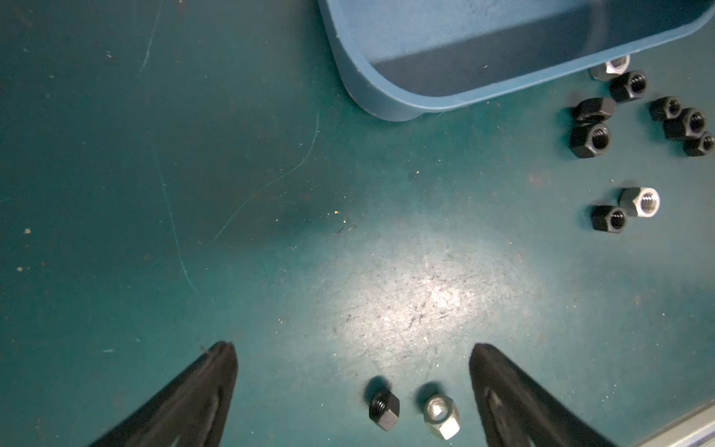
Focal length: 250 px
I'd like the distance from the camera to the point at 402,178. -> 18.3 cm.
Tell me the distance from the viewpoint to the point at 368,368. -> 19.0 cm.
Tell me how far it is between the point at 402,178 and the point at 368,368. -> 13.6 cm.
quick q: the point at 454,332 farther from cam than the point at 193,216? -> Yes.
